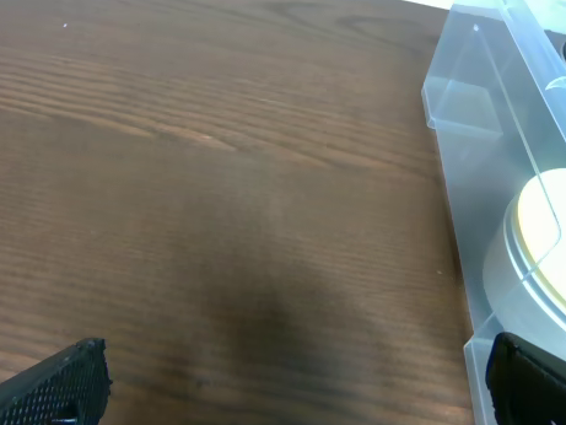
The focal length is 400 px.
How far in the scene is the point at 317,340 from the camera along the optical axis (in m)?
0.220

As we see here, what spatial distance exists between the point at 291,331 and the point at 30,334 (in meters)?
0.133

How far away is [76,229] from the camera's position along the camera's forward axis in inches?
9.47

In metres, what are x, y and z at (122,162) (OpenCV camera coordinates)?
(-0.112, -0.035, 0.279)

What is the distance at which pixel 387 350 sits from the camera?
0.730 feet

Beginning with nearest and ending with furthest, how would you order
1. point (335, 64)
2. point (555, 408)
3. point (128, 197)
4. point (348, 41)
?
1. point (555, 408)
2. point (128, 197)
3. point (335, 64)
4. point (348, 41)

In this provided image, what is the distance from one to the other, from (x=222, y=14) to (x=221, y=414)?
15.65 inches

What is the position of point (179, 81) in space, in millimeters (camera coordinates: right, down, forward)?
(-89, -113, 347)

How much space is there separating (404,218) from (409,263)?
0.127 ft

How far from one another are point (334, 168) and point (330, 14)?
264mm

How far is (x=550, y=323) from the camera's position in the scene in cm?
18.6

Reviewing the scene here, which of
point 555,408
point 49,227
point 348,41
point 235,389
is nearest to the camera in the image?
point 555,408

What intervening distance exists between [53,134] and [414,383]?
0.941 feet

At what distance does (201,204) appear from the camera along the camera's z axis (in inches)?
10.48

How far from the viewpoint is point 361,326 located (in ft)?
0.753

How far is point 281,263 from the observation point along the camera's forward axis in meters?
0.247

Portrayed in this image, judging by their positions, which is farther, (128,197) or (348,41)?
(348,41)

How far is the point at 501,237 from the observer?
220 mm

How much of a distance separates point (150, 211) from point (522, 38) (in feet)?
0.761

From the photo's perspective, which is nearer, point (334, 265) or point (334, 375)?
point (334, 375)

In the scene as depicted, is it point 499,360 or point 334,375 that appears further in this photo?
point 334,375

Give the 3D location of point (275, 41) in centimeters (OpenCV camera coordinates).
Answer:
(-0.7, -17.8, 41.5)

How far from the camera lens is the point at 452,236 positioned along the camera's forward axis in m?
0.283
